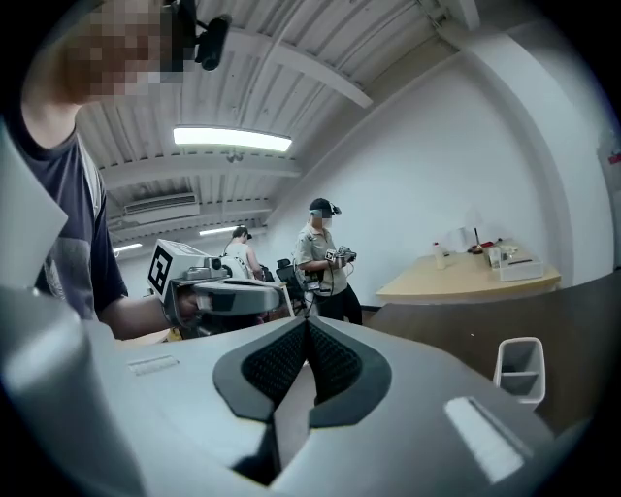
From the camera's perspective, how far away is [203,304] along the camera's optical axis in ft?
0.492

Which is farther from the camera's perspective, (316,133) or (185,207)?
(185,207)

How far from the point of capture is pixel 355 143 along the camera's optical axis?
176.8 cm

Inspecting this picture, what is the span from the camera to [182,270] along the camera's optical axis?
0.158 metres

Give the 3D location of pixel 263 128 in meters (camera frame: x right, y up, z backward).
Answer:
(-0.652, 1.683, -1.715)

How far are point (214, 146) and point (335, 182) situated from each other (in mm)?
1969

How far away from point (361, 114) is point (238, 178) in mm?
2491

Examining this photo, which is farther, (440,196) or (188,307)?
(440,196)

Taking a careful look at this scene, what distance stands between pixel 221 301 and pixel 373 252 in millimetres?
2113

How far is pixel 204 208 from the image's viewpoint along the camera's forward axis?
10.209 ft

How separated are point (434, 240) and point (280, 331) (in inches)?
72.39

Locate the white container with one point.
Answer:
[518, 368]

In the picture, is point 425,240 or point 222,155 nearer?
point 425,240

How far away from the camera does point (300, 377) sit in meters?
0.368

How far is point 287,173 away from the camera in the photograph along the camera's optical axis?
255.5cm

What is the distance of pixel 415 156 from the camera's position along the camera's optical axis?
4.066 feet

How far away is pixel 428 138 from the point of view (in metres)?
1.063

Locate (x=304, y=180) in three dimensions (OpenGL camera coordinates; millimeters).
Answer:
(-98, 1331, -2797)
